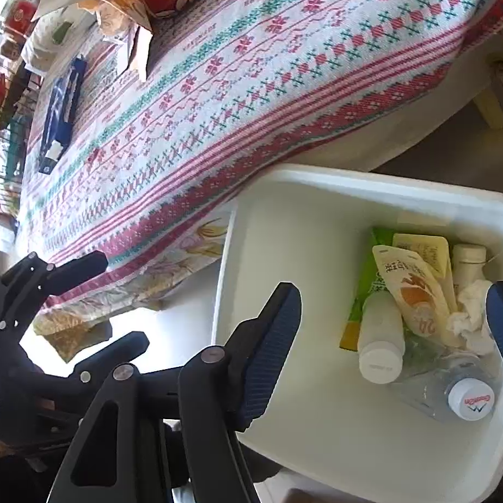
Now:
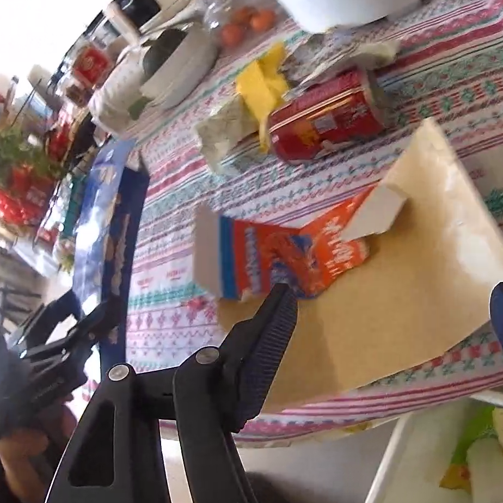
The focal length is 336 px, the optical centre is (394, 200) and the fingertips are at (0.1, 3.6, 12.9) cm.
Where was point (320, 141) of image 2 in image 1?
out of view
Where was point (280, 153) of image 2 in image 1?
[151, 9]
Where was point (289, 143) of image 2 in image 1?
out of view
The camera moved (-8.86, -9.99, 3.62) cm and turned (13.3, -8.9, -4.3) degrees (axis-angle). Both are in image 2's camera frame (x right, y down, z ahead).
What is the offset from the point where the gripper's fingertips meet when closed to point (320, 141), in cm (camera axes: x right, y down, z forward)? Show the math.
In image 1: out of view, so can't triangulate
Estimated depth ≈ 23.4 cm
Right of the camera ≈ -5.3 cm
Down from the camera ≈ -4.3 cm
From the fingertips = (right, down, depth) - fingertips = (-5.3, -4.3, 23.4) - (0.1, 3.6, 12.9) = (-5.4, -7.9, 10.5) cm
Is that point where the fingertips would close? no
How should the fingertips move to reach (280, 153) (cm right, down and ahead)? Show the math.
In image 1: (151, 9)
Lens distortion: too large to triangulate
Estimated depth ≈ 24.1 cm
Right of the camera ≈ -8.7 cm
Down from the camera ≈ -3.6 cm
From the fingertips = (right, down, depth) - fingertips = (-8.7, -3.6, 24.1) - (0.1, 3.6, 12.9) = (-8.8, -7.2, 11.2) cm
Is that point where the fingertips would close? no
